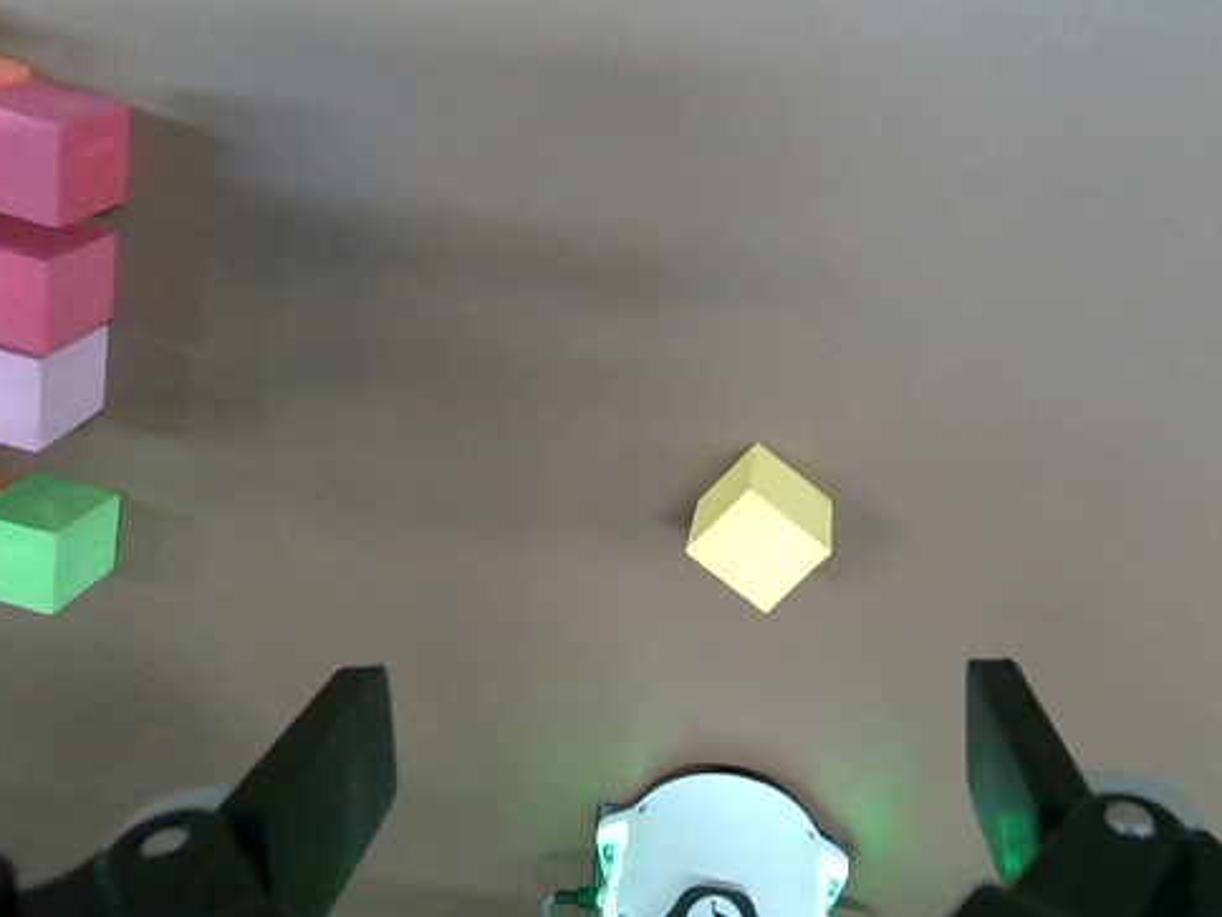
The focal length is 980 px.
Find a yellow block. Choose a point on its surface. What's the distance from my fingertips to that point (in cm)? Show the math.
Where the fingertips would meet: at (681, 678), depth ≈ 16.4 cm
Yellow block: at (758, 534), depth ≈ 57.0 cm
Forward = object depth - fingertip depth = 57.0 - 16.4 = 40.6 cm
Right of the fingertips ≈ 1.8 cm
Down from the fingertips ≈ 6.4 cm
Distance = √(forward² + right² + down²) = √(40.6² + 1.8² + 6.4²) = 41.1 cm
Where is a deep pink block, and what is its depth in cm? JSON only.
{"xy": [36, 147], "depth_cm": 51.3}
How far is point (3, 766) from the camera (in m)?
0.762
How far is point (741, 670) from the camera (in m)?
0.677
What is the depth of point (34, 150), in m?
0.513
